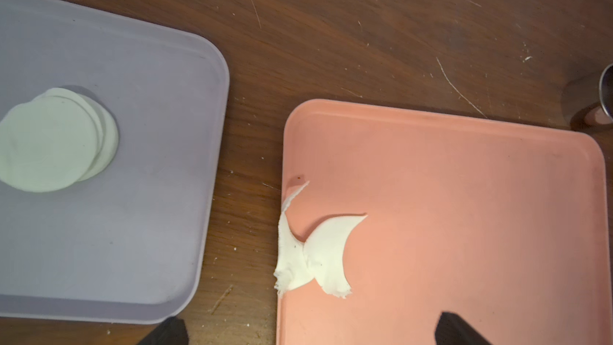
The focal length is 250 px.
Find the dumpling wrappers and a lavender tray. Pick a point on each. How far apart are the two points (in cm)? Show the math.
Dumpling wrappers: pixel (51, 141), depth ≈ 18.7 cm
Lavender tray: pixel (161, 228), depth ≈ 20.5 cm
Difference across the image ≈ 10.0 cm
Depth difference = 20.5 - 18.7 = 1.8 cm
Distance = √(difference across the image² + depth difference²) = √(10.0² + 1.8²) = 10.2 cm
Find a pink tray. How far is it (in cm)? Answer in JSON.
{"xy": [480, 248], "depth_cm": 26.9}
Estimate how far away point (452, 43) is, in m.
0.287
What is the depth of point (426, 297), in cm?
25.1
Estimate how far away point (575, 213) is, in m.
0.301
